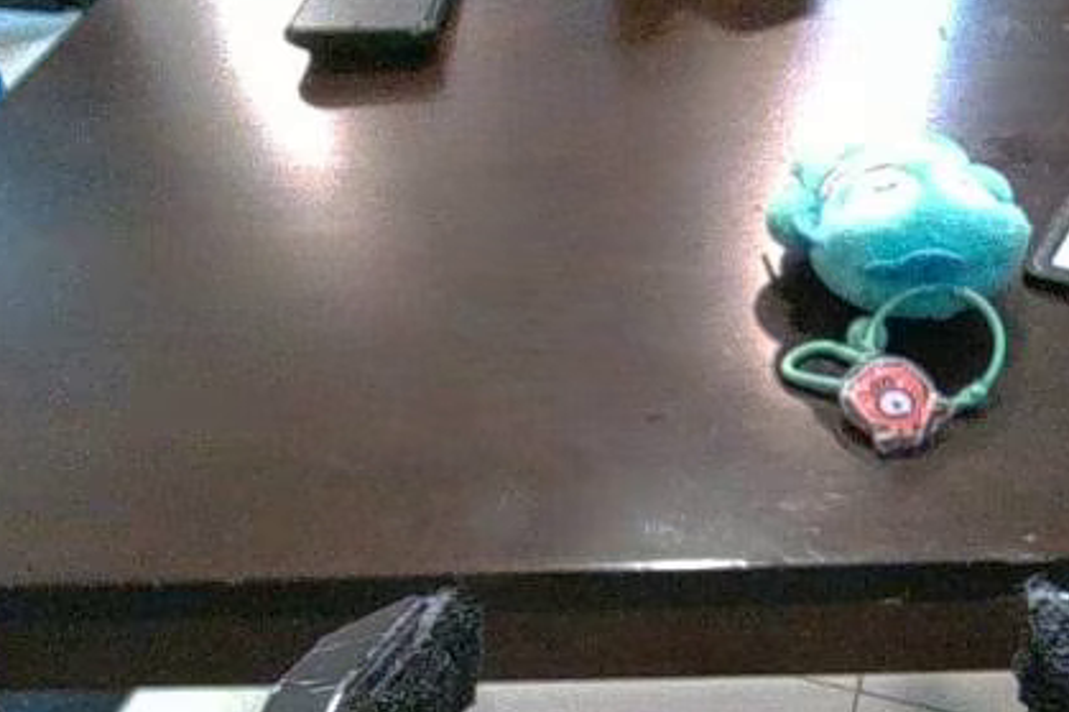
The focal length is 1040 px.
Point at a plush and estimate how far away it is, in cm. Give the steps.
Location: (889, 218)
Edge pixels: (775, 235), (1018, 209)
Size in the image = √((1018 − 775)² + (235 − 209)²) = 244 px
Actual size ≈ 7.7 cm
Depth = focal length × actual size ÷ size in the image = 1040 × 7.7 ÷ 244 = 32.8 cm
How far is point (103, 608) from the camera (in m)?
0.282
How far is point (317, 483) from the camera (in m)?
0.304
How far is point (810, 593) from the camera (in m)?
0.268
